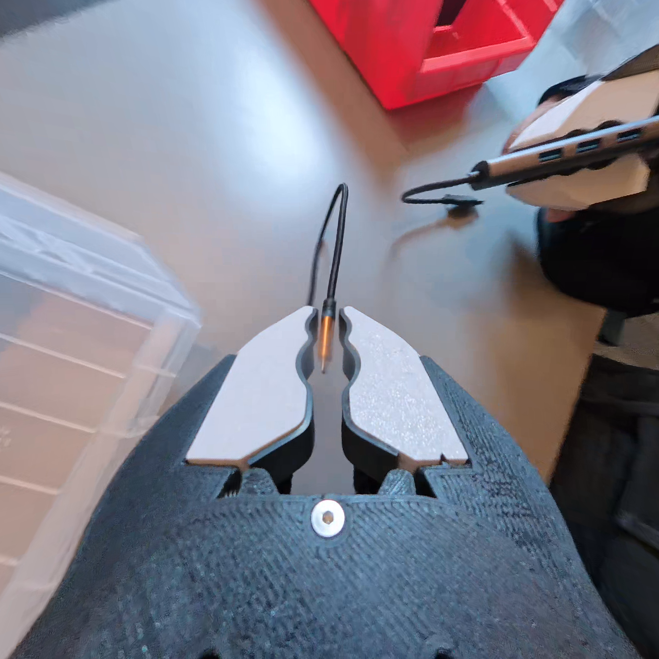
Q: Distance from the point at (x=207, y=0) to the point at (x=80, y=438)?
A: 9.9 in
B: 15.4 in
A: B: 15.4 in
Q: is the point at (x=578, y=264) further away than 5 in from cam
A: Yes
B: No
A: A: Yes
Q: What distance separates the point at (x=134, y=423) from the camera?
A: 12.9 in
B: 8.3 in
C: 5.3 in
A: C: 5.3 in
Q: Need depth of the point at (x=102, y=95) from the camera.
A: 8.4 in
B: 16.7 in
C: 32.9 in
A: A: 8.4 in
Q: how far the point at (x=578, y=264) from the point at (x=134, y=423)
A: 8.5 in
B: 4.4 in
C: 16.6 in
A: C: 16.6 in
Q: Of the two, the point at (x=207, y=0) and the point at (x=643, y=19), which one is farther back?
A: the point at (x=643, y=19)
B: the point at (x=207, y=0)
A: A: the point at (x=643, y=19)
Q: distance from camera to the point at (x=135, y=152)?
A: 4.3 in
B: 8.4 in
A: B: 8.4 in
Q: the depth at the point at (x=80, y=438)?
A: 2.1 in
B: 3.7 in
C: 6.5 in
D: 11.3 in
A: C: 6.5 in
